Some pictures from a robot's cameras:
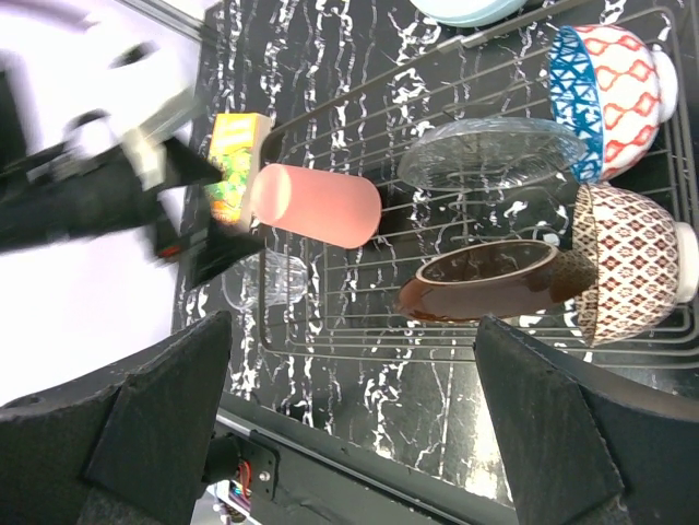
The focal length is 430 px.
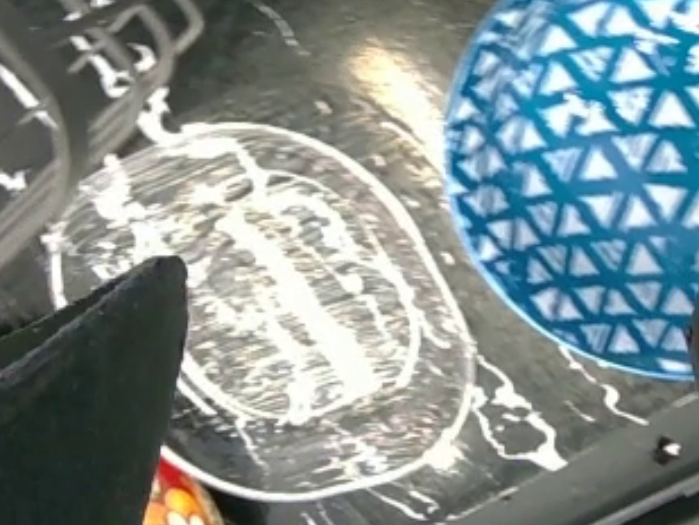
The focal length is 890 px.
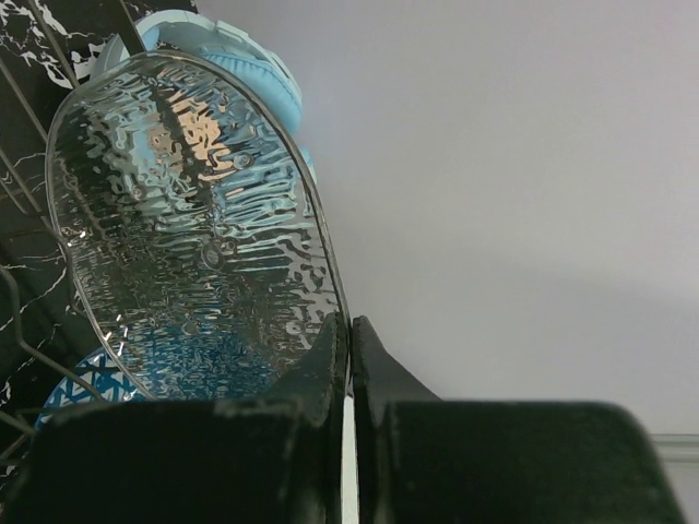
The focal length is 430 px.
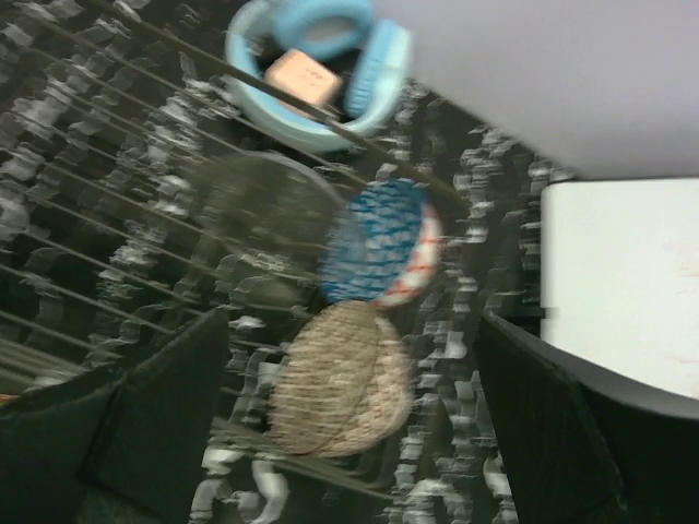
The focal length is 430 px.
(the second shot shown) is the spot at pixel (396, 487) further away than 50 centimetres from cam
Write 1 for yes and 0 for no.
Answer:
0
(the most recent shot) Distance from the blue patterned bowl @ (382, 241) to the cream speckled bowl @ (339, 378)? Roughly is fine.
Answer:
roughly 12 centimetres
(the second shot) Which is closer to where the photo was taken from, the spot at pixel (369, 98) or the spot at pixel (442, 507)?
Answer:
The closer one is the spot at pixel (369, 98).
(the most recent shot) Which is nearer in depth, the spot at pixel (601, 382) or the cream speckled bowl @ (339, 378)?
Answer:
Should be the spot at pixel (601, 382).
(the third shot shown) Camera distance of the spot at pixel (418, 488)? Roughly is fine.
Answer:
Around 3 centimetres.
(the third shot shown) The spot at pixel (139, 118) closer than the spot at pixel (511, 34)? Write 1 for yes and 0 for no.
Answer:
1
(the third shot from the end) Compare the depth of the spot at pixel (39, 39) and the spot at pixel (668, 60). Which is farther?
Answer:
The spot at pixel (39, 39) sits farther back.
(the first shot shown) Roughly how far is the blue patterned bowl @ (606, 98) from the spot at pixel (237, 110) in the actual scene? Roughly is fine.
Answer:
roughly 62 centimetres
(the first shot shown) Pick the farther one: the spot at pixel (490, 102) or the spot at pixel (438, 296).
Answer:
The spot at pixel (490, 102) sits farther back.
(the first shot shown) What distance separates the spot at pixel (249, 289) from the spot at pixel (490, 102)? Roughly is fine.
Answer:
Approximately 44 centimetres.
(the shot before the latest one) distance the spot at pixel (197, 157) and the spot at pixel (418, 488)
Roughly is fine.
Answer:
~15 centimetres
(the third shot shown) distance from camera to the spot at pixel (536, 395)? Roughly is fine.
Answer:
Its depth is about 58 centimetres.
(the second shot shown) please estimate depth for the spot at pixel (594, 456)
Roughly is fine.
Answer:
The camera is 32 centimetres from the spot at pixel (594, 456).
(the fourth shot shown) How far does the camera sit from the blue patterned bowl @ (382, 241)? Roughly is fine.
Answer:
I'd estimate 35 centimetres.
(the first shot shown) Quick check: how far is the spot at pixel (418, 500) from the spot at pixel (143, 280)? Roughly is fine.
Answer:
roughly 66 centimetres
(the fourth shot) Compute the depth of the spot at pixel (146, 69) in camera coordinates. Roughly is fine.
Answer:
That's 44 centimetres.
